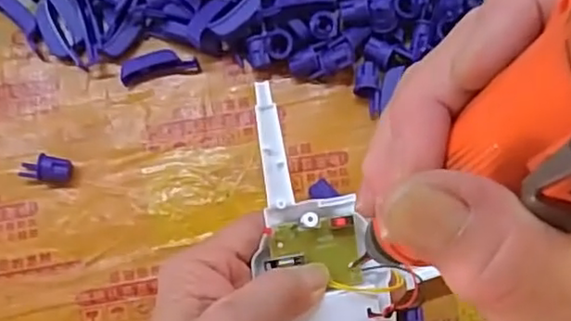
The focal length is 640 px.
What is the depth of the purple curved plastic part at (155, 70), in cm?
35.4
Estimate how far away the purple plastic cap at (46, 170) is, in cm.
34.4
